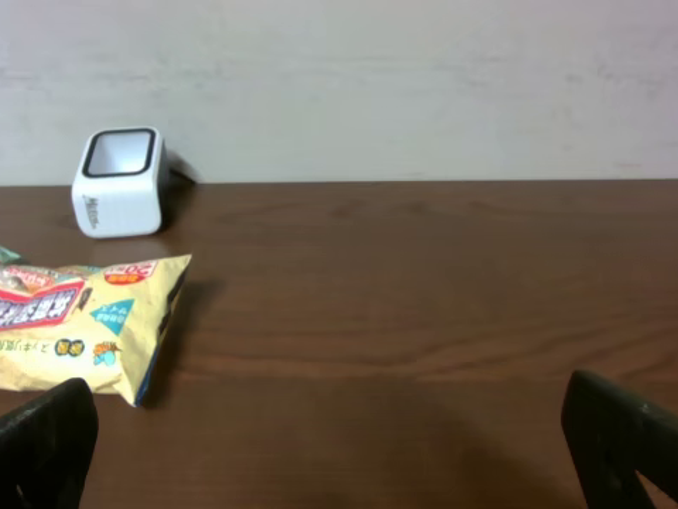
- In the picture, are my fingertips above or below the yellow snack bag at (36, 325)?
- Below.
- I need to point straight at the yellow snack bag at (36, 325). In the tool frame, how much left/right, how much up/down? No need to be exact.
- 198 millimeters to the left / 104 millimeters down.
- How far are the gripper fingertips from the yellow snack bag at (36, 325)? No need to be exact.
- 294 millimeters.
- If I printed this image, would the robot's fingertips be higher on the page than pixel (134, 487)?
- Yes.
